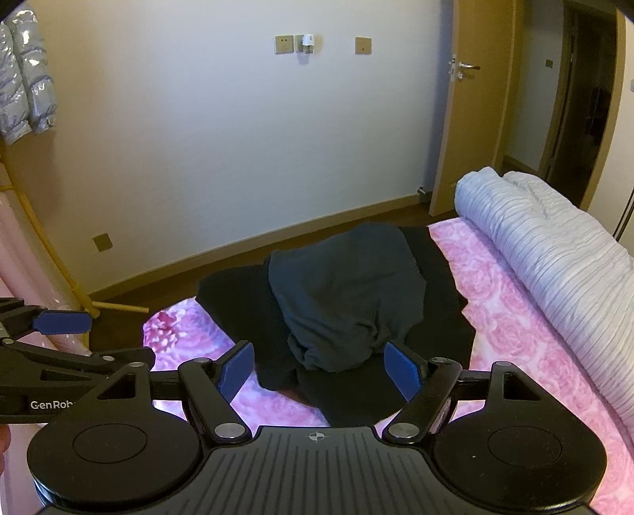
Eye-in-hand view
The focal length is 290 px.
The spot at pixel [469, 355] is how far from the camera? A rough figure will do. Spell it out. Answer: forty-six centimetres
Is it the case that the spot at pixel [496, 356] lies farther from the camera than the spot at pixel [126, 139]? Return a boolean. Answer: false
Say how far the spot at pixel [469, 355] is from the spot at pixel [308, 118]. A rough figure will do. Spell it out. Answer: one hundred sixteen centimetres
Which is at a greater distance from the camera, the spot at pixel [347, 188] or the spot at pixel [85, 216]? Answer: the spot at pixel [347, 188]
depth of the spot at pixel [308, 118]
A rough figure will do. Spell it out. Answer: one hundred nineteen centimetres
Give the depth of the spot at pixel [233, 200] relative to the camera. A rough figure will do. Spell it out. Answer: one hundred thirty-one centimetres
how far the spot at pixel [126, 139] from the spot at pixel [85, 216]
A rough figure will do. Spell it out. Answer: forty-one centimetres
